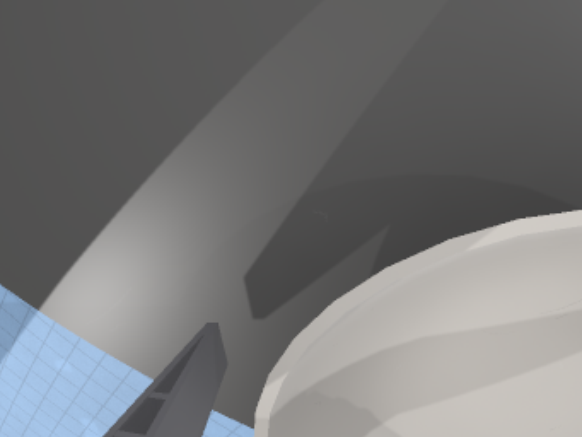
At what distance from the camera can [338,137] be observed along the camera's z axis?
0.373ft

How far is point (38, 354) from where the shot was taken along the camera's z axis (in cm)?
17.0

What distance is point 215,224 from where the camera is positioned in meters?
0.13

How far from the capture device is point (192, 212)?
0.423 ft

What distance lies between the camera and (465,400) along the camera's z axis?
136mm

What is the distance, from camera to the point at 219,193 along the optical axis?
12.5 centimetres

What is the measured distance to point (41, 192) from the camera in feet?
0.45

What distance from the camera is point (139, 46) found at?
0.371 feet

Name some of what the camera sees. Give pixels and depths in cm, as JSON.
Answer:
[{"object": "bowl", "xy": [517, 395], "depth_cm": 13.2}]
